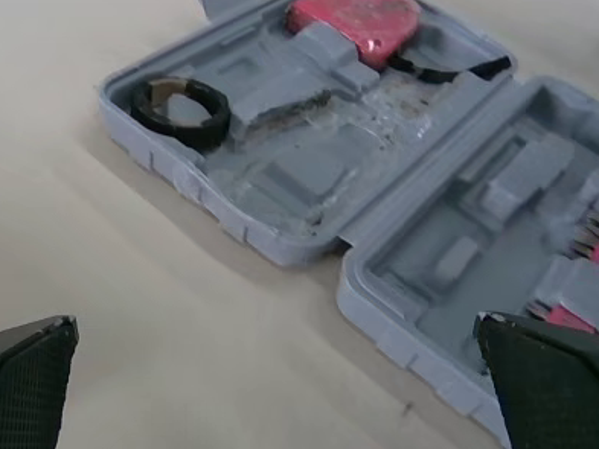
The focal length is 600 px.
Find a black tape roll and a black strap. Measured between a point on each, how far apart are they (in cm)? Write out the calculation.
Black tape roll: pixel (205, 136), depth ≈ 25.4 cm
Black strap: pixel (485, 70), depth ≈ 31.2 cm
Difference in the image plane ≈ 15.3 cm
Depth difference = 31.2 − 25.4 = 5.8 cm
Straight-line distance = √(difference in the image plane² + depth difference²) = √(15.3² + 5.8²) = 16.4 cm
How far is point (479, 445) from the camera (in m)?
0.204
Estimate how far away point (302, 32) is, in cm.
31.3
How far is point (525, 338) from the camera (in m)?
0.087
